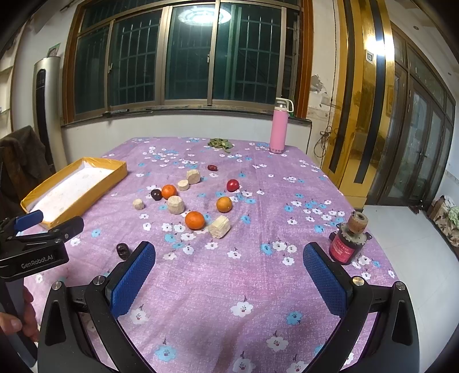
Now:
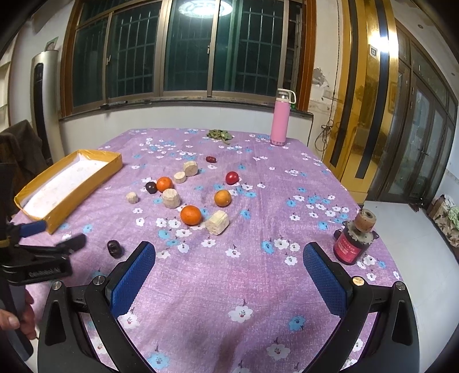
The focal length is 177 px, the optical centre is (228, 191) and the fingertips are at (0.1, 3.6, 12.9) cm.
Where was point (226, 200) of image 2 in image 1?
[228, 206]
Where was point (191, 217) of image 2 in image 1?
[195, 222]
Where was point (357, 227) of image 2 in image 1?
[350, 228]
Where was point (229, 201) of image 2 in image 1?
[230, 207]
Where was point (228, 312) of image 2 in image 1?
[230, 308]
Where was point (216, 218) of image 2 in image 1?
[218, 222]
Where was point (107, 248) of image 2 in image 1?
[116, 251]
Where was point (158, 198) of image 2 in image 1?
[163, 204]
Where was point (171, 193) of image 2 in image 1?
[175, 200]
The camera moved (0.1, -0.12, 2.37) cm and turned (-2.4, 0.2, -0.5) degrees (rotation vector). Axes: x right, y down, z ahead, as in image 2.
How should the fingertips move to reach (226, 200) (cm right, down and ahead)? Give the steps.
In image 1: (228, 206)
Lens distortion: small
With the camera's turn undone = (228, 206) rotated by (2.4, -0.2, 0.5) degrees = (227, 199)
Disparity in x = 227 − 226 = 1 px, too small to triangulate
Depth by eye ≈ 32.5 cm
Right of the camera = (x − centre x) × depth ÷ focal length = (226 − 228) × 32.5 ÷ 177 = -0.4 cm
Down from the camera = (y − centre y) × depth ÷ focal length = (200 − 191) × 32.5 ÷ 177 = 1.7 cm
From the fingertips = (right, down, depth) − fingertips = (-0.4, 1.7, 32.5) − (0.1, 3.6, 12.9) = (-0.5, -1.9, 19.6) cm
Between the fingers? no
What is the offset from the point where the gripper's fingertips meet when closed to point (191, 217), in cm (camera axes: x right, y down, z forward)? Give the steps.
In image 1: (195, 222)
Lens distortion: small
With the camera's turn undone = (195, 222) rotated by (2.4, -0.2, 0.5) degrees = (194, 214)
Disparity in x = 194 − 191 = 3 px, too small to triangulate
Depth by eye ≈ 27.3 cm
Right of the camera = (x − centre x) × depth ÷ focal length = (191 − 228) × 27.3 ÷ 177 = -5.7 cm
Down from the camera = (y − centre y) × depth ÷ focal length = (217 − 191) × 27.3 ÷ 177 = 4.0 cm
From the fingertips = (right, down, depth) − fingertips = (-5.7, 4.0, 27.3) − (0.1, 3.6, 12.9) = (-5.8, 0.4, 14.4) cm
Between the fingers? no
